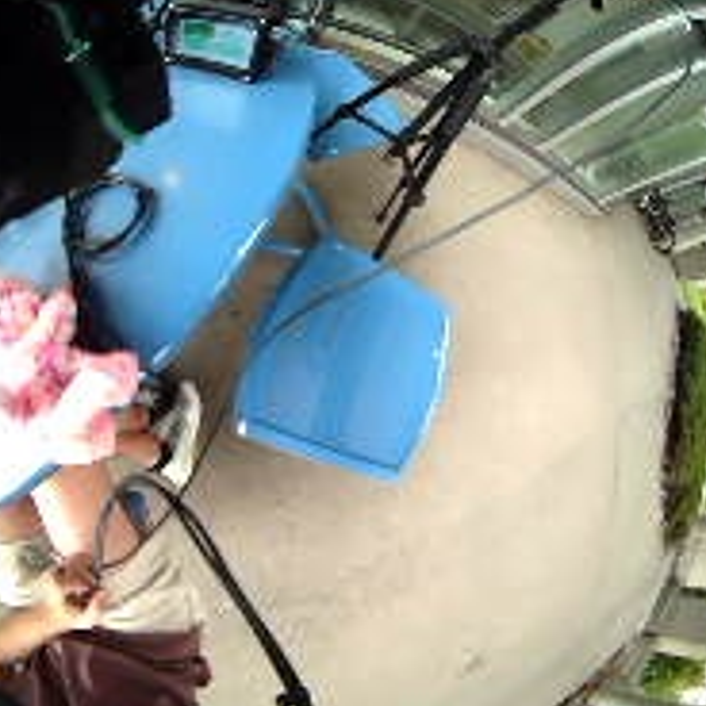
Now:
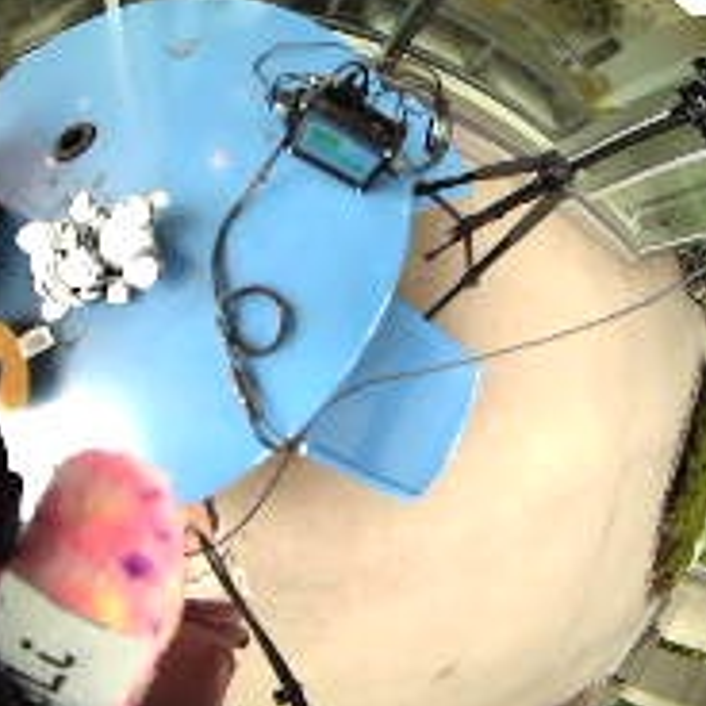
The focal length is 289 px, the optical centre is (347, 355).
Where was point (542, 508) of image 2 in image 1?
[542, 474]
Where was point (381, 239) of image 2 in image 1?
[277, 126]
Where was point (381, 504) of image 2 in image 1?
[368, 494]
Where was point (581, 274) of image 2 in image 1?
[542, 229]
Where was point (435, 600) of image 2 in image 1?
[444, 591]
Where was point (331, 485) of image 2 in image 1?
[305, 478]
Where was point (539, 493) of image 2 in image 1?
[535, 458]
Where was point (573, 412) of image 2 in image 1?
[557, 369]
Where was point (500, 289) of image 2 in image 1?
[460, 248]
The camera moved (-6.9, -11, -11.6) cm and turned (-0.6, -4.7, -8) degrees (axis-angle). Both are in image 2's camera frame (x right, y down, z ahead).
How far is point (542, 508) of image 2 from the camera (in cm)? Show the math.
Same point in image 1: (542, 474)
Lens distortion: too large to triangulate
Depth: about 142.0 cm
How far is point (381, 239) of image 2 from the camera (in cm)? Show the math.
Same point in image 1: (277, 126)
Lens distortion: too large to triangulate
Depth: about 38.8 cm
